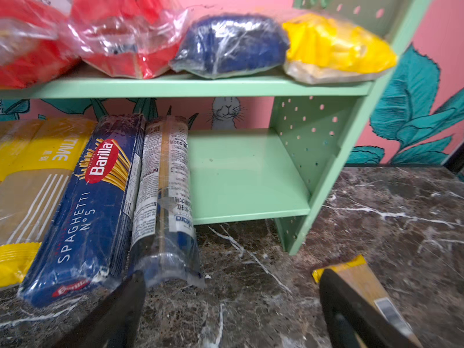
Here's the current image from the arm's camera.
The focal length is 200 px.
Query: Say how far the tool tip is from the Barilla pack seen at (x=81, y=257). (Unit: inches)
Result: roughly 5.4 inches
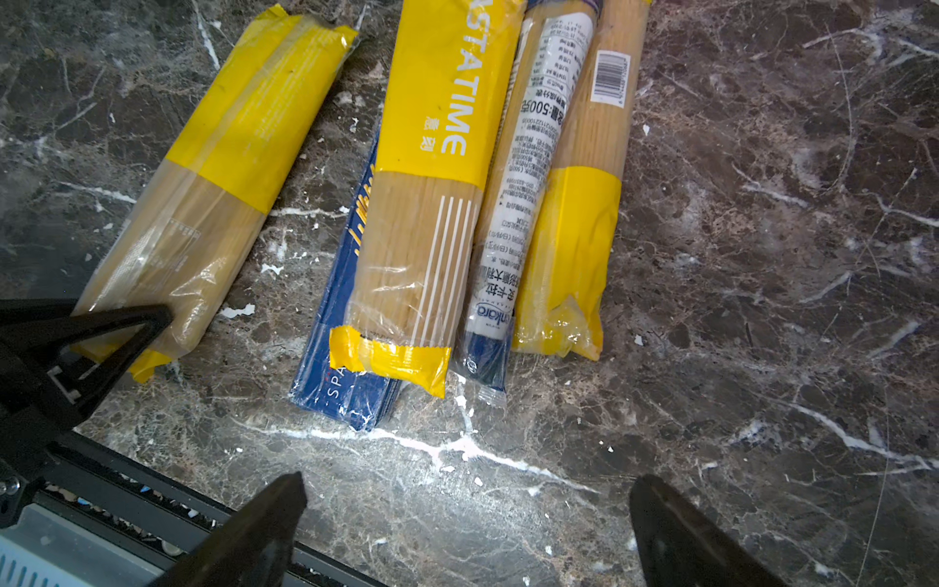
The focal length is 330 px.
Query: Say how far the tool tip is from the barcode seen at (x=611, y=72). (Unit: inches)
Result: roughly 10.7 inches
